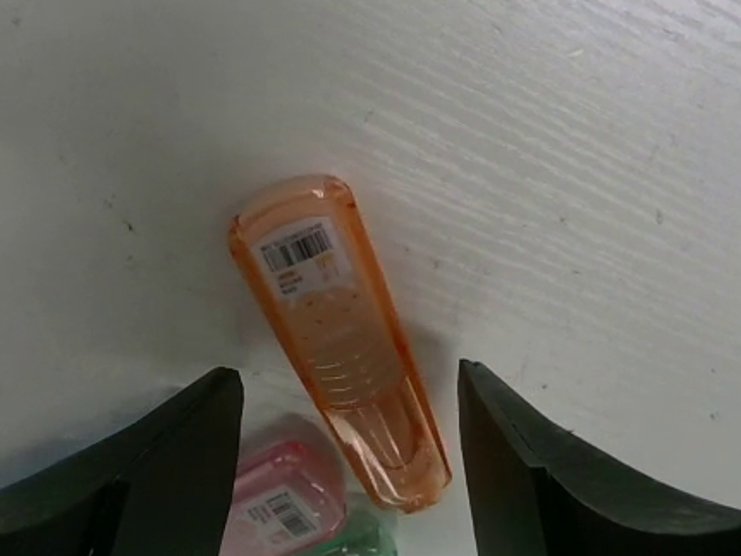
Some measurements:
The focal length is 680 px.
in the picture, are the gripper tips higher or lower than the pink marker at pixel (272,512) In the picture, the gripper tips appear higher than the pink marker at pixel (272,512).
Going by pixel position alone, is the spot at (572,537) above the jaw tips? No.
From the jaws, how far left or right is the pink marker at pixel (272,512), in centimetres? Should be 1.9cm to the left.
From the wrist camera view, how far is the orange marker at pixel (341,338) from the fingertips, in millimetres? 11mm, roughly.
